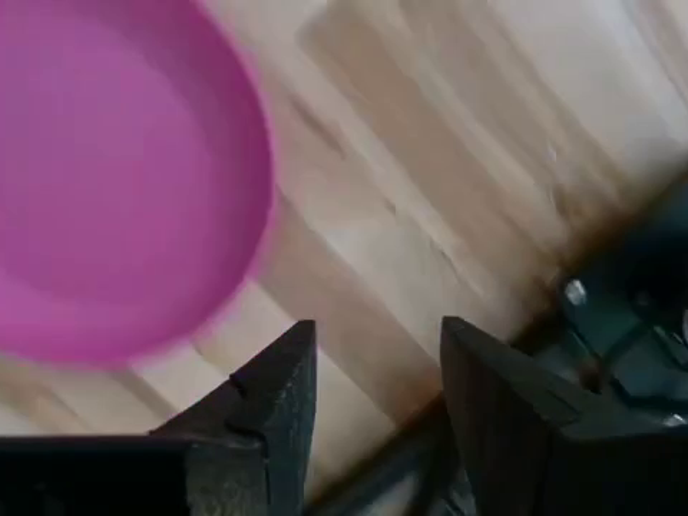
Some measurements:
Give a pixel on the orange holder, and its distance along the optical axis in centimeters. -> I don't see an orange holder.
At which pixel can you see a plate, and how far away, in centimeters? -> (56, 172), 23.1 cm
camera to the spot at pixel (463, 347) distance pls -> approx. 8.8 cm
